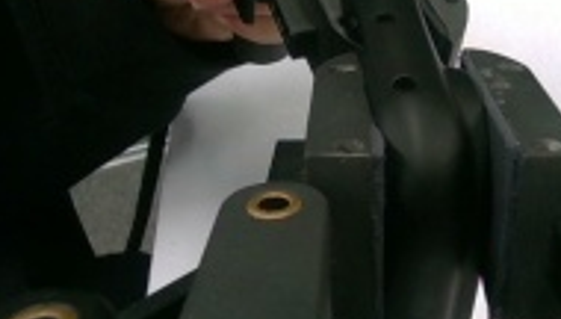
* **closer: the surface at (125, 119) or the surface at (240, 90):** surface at (125, 119)
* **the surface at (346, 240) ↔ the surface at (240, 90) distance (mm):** 330
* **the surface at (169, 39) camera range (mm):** 261
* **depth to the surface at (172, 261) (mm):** 323
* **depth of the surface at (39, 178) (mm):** 339
